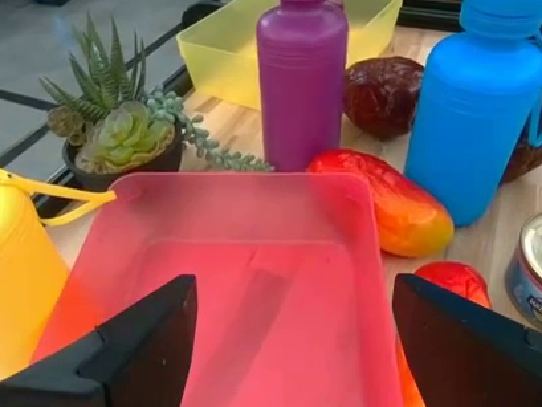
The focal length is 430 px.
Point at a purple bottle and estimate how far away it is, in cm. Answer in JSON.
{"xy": [304, 27], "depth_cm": 31.4}
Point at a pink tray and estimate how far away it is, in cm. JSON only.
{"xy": [268, 232], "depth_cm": 34.6}
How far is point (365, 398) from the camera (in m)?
0.26
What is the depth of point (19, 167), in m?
1.84
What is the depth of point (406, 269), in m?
0.32
